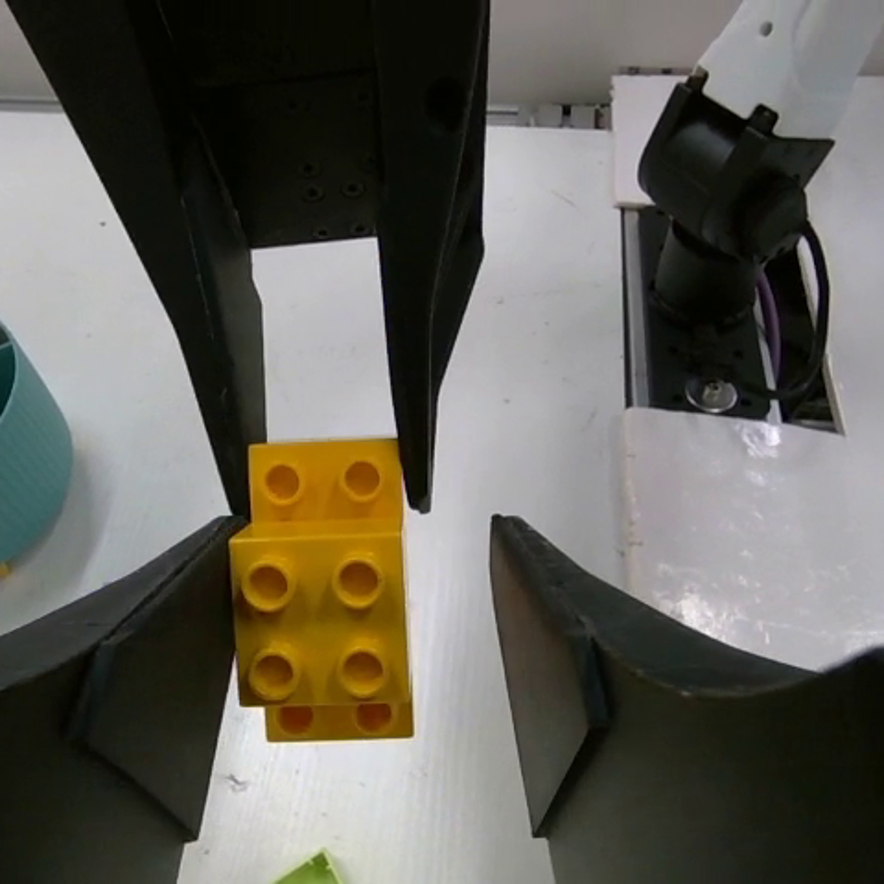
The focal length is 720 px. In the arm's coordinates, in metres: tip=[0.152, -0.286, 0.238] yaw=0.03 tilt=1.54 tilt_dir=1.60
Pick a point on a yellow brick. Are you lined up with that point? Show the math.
Yellow brick: pixel (369, 719)
Where the gripper would land if lowered vertically: (363, 530)
Error right in the image ≈ 0.000 m
Error up in the image ≈ -0.034 m
Image right, in the arm's axes = (cos(yaw), sin(yaw)) = (cos(0.03), sin(0.03)) = (1.000, 0.030)
Image up, in the arm's axes = (-sin(yaw), cos(yaw)) = (-0.030, 1.000)
Move = error right × image right + error up × image up = 0.000 × (1.000, 0.030) + (-0.034) × (-0.030, 1.000) = (0.001, -0.034) m
New position = tip + move = (0.152, -0.286) + (0.001, -0.034) = (0.153, -0.320) m
Length of the move = √(0.001² + (-0.034)²) = 0.034 m
Lined up (within 0.02 m)? 0.034 ≥ 0.02, so no
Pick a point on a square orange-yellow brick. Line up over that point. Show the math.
Square orange-yellow brick: pixel (319, 593)
Where the gripper would land if lowered vertically: (363, 530)
Error right in the image ≈ -0.007 m
Error up in the image ≈ -0.020 m
Image right, in the arm's axes = (cos(yaw), sin(yaw)) = (cos(0.03), sin(0.03)) = (1.000, 0.030)
Image up, in the arm's axes = (-sin(yaw), cos(yaw)) = (-0.030, 1.000)
Move = error right × image right + error up × image up = -0.007 × (1.000, 0.030) + (-0.020) × (-0.030, 1.000) = (-0.006, -0.020) m
New position = tip + move = (0.152, -0.286) + (-0.006, -0.020) = (0.146, -0.306) m
Length of the move = √((-0.006)² + (-0.020)²) = 0.021 m
Lined up already (within 0.02 m)? 0.021 ≥ 0.02, so no
